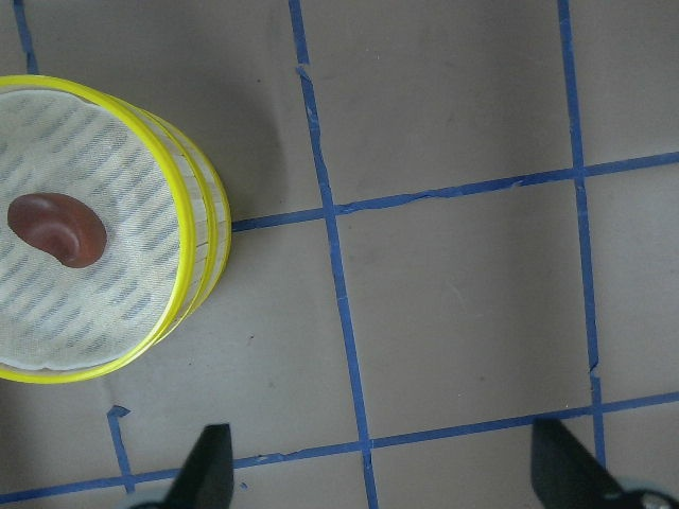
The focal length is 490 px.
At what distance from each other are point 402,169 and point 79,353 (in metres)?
0.315

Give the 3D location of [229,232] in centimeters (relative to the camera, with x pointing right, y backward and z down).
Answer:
(-10.4, -45.8, -2.0)

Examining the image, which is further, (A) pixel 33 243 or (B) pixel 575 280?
(B) pixel 575 280

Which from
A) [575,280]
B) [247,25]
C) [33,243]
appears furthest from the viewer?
[575,280]

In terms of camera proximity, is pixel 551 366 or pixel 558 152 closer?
pixel 558 152

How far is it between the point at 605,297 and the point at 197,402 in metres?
0.414

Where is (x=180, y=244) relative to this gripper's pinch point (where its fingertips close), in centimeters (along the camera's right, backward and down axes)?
(-12.4, -18.4, -6.5)

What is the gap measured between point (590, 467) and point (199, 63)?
438mm

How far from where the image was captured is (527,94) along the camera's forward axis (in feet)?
1.479

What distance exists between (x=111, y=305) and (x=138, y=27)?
249mm

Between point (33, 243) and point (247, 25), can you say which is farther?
point (247, 25)

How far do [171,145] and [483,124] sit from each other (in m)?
0.274

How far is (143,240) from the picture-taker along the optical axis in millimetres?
379

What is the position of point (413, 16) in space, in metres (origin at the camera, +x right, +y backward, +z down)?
(0.064, -0.440, -0.213)

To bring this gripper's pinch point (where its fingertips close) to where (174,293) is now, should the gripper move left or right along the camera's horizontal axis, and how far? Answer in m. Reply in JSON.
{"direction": "left", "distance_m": 0.130}

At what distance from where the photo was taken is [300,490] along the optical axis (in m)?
0.507

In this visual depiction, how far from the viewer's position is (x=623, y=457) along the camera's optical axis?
506 millimetres

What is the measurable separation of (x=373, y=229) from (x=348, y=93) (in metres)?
0.126

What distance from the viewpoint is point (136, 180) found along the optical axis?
37.3 centimetres

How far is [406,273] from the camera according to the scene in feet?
1.557

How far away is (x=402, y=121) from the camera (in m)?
0.453

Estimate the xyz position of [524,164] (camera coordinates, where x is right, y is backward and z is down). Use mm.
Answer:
(170, -460, -84)

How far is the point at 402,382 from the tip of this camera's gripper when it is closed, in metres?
0.341

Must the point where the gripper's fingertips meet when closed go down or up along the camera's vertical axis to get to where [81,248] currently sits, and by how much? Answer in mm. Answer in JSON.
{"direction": "up", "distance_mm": 62}

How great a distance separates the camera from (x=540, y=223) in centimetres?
46.9

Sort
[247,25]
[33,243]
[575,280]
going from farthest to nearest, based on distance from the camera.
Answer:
[575,280] → [247,25] → [33,243]

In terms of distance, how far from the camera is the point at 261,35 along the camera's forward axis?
44.1cm
